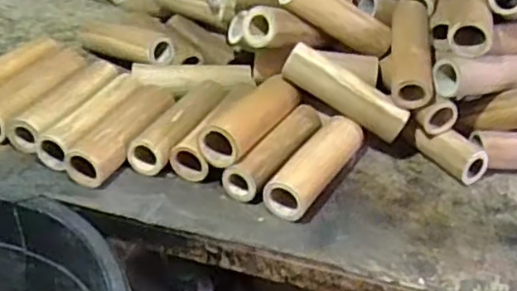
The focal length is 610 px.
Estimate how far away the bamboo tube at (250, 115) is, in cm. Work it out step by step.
Edge pixels: (205, 159), (288, 82)
Actual size ≈ 14.9 cm
Apparent size = √((288 - 205)² + (159 - 82)²) = 113 px
Distance from the camera = focal length × actual size / apparent size = 610 × 14.9 / 113 = 80.4 cm
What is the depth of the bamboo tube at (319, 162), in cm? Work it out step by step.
Edge pixels: (353, 121), (272, 214)
Actual size ≈ 15.9 cm
Apparent size = √((353 - 272)² + (214 - 121)²) = 123 px
Distance from the camera = focal length × actual size / apparent size = 610 × 15.9 / 123 = 78.9 cm
